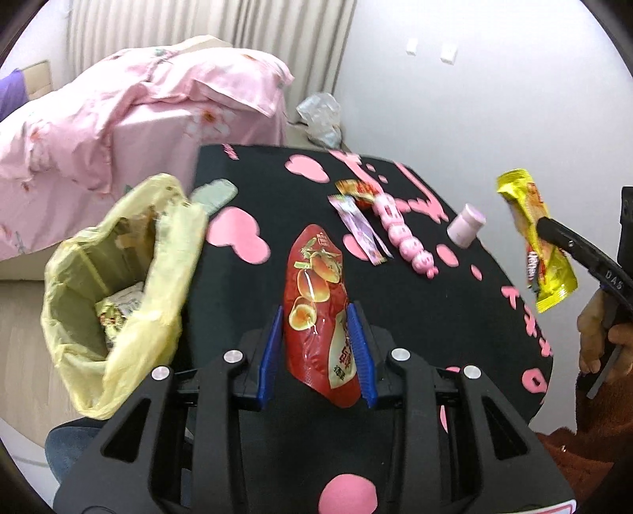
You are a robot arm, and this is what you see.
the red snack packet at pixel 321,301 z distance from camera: 11 cm
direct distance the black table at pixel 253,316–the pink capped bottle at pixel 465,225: 38 cm
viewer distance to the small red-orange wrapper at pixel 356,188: 36 cm
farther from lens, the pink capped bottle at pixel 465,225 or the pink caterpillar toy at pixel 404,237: The pink capped bottle
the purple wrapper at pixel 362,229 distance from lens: 31 cm
